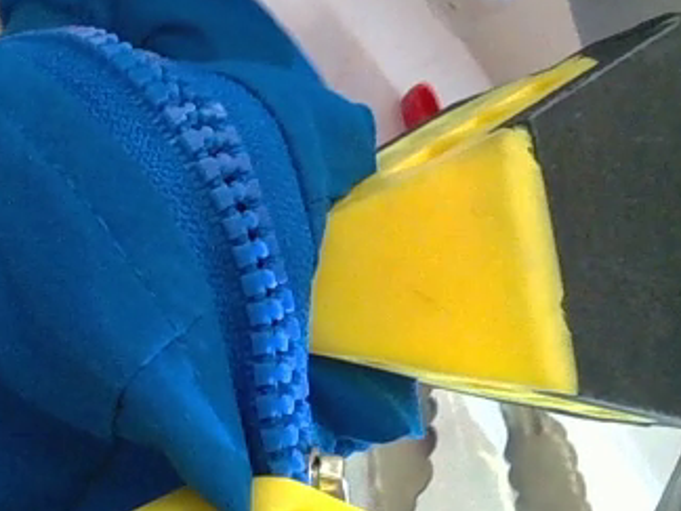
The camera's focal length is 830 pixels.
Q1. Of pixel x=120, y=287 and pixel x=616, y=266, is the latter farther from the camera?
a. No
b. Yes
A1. b. Yes

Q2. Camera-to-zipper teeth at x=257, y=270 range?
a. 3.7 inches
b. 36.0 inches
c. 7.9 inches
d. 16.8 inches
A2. a. 3.7 inches

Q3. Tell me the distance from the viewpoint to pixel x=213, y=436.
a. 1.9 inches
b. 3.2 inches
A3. b. 3.2 inches

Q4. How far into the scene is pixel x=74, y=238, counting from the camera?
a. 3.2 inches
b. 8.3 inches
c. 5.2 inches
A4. a. 3.2 inches

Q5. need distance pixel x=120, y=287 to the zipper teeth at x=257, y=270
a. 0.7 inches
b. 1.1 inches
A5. a. 0.7 inches

